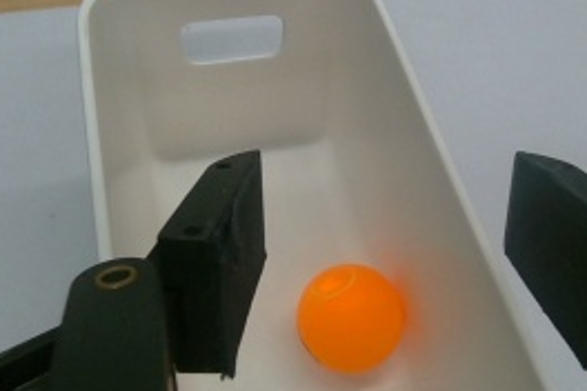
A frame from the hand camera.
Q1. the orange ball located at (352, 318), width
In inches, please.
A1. 1.7 inches

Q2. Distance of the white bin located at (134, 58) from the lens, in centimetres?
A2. 18.5 centimetres

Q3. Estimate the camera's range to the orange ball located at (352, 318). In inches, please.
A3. 7.4 inches

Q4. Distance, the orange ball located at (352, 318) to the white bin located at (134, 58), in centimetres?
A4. 13.1 centimetres

